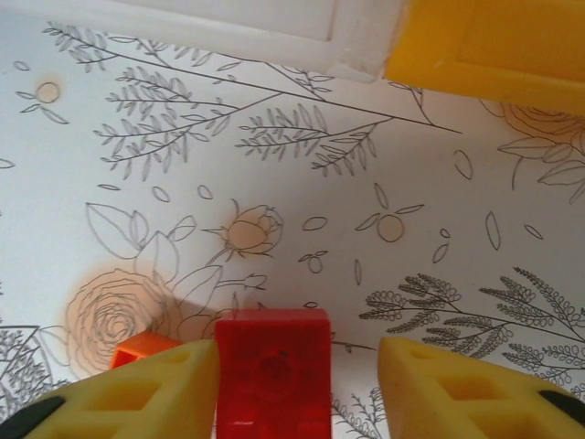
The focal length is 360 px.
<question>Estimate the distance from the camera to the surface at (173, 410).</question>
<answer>62 millimeters</answer>
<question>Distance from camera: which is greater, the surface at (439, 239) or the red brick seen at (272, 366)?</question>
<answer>the surface at (439, 239)</answer>
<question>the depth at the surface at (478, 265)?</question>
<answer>120 millimeters</answer>
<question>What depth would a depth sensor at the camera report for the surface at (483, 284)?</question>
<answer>120 millimeters</answer>
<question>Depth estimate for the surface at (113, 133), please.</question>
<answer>127 millimeters</answer>
